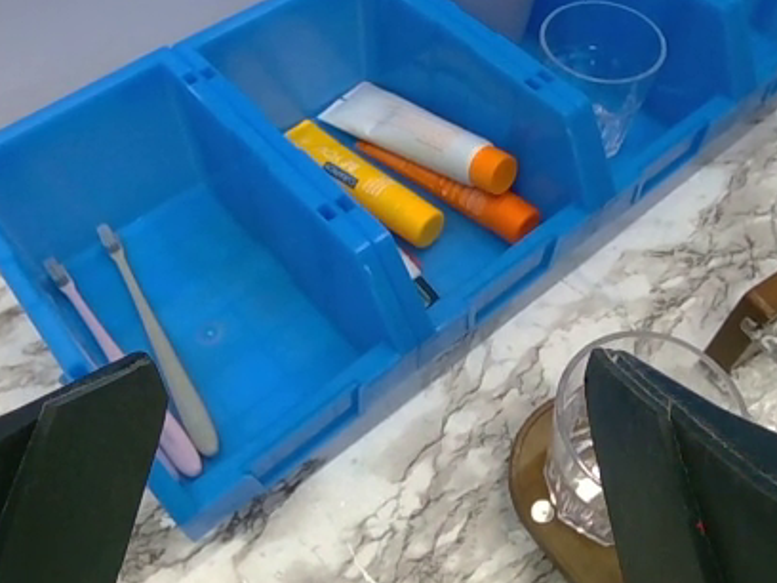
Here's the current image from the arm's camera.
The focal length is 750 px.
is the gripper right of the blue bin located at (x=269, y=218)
yes
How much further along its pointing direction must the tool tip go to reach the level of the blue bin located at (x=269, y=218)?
24 centimetres
